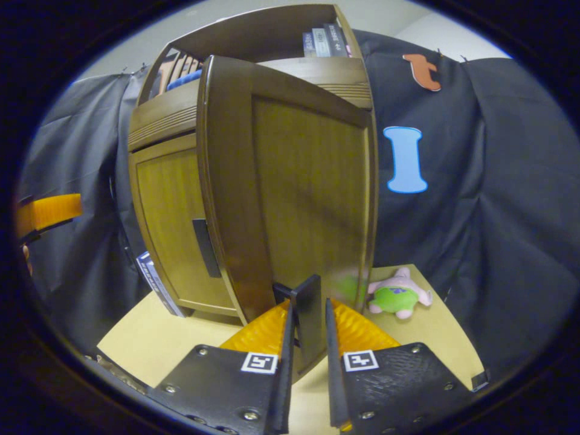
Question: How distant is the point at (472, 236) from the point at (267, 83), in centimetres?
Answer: 63.7 cm

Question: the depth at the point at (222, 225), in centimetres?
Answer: 9.5 cm

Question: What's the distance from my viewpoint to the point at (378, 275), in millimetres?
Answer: 416 mm

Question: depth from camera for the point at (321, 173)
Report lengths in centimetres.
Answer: 14.7 cm

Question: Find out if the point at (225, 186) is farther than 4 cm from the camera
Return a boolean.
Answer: True

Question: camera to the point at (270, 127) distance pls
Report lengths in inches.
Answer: 4.2 in

